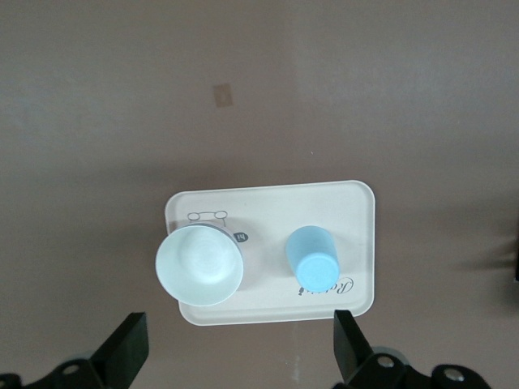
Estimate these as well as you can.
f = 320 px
the tray at pixel (268, 203) left/right of gripper: Right.
the tray at pixel (268, 203) depth (from camera): 0.465m.
hand lateral shift for the white bowl at pixel (200, 265): Left 0.082m.
forward TCP travel left to the white bowl at pixel (200, 265): 0.300m.
Cam view up-or-down from the tool axis for the tray at pixel (268, 203): Up.
